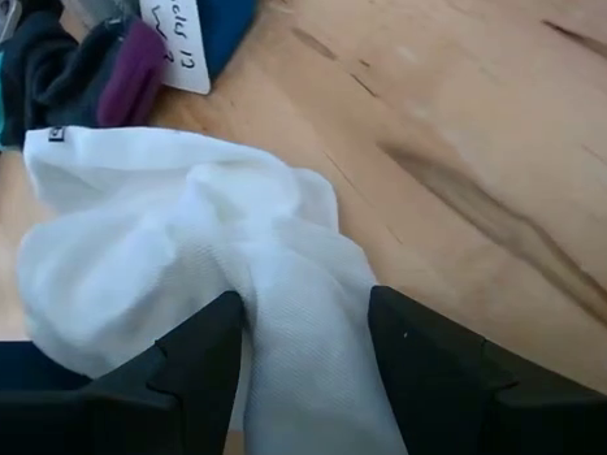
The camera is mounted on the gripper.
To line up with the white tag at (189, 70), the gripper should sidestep left.
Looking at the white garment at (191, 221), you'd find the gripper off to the right in this shot.
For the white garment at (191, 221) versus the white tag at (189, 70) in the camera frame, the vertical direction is down.
